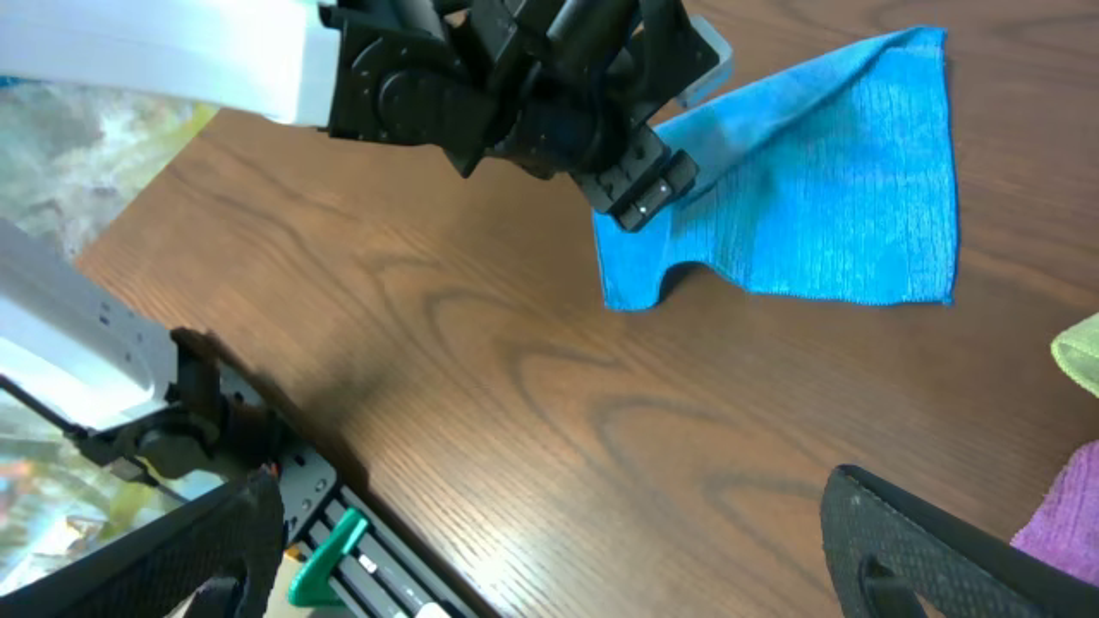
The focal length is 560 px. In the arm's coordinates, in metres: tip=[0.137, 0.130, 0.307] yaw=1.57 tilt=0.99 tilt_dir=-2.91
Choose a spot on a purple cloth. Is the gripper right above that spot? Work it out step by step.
Purple cloth: pixel (1058, 538)
Spot straight below the gripper: (713, 596)
Offset right in the image ≈ 0.189 m
Offset up in the image ≈ 0.026 m
Image right, in the arm's axes = (cos(yaw), sin(yaw)) = (cos(1.57), sin(1.57)) = (0.001, 1.000)
Image up, in the arm's axes = (-sin(yaw), cos(yaw)) = (-1.000, 0.001)
Move = offset right · image right + offset up · image up = 0.189 · (0.001, 1.000) + 0.026 · (-1.000, 0.001) = (-0.026, 0.189) m
New position = tip + move = (0.137, 0.130) + (-0.026, 0.189) = (0.111, 0.319) m
Distance to move = √((-0.026)² + 0.189²) = 0.191 m
Lined up (within 0.02 m)? 0.191 ≥ 0.02, so no
